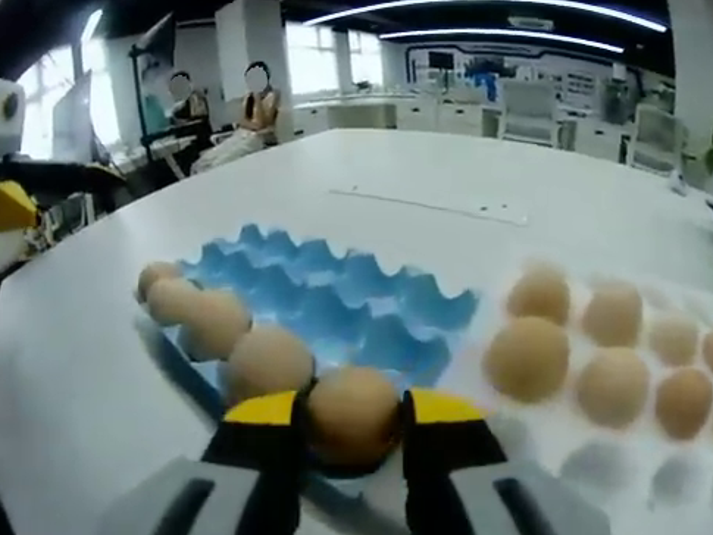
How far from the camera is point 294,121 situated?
327.4cm

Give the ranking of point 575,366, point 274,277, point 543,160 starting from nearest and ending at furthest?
1. point 575,366
2. point 274,277
3. point 543,160

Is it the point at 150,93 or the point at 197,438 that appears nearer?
the point at 197,438

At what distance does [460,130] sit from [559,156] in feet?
5.993

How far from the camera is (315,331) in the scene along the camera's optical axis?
18.6cm

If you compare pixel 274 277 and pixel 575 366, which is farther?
pixel 274 277

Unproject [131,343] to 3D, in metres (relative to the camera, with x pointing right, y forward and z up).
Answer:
(-0.188, 0.204, -0.067)

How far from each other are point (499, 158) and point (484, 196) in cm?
28.5

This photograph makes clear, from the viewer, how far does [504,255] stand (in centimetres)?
27.7

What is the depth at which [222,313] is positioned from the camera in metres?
0.156

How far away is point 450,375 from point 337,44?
693.1 centimetres

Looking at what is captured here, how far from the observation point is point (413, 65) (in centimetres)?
589.7

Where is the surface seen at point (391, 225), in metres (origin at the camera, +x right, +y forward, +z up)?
(0.040, 0.350, 0.048)

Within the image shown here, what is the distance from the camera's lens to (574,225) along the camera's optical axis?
0.318 metres

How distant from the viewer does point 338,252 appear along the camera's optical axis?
30.8 cm

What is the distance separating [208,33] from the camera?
3.490m

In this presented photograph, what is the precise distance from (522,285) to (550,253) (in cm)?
14.4

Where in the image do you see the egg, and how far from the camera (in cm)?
(352, 415), 10.5 cm
